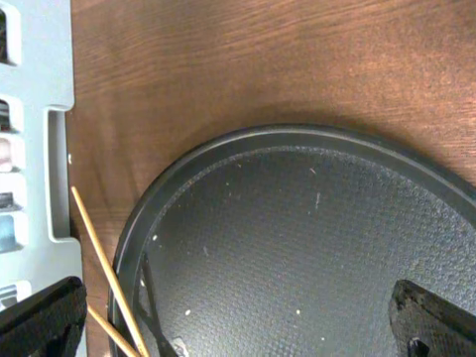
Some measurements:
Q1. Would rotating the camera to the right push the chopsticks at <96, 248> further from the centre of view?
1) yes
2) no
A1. 1)

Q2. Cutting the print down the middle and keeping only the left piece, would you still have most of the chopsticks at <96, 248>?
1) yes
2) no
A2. 1)

